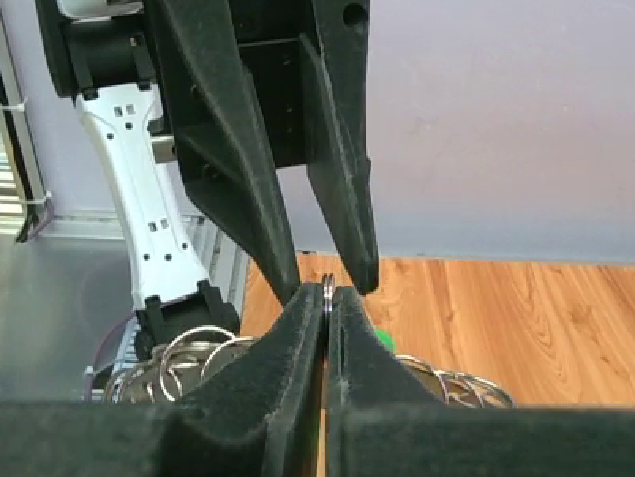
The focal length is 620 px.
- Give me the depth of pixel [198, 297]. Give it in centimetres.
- 56.0cm
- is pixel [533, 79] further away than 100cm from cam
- Nope
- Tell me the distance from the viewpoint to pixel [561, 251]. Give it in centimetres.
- 92.7cm
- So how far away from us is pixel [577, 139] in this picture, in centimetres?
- 81.0cm
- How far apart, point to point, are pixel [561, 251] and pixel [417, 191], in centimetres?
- 25.8cm
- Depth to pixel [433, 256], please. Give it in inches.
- 36.7in
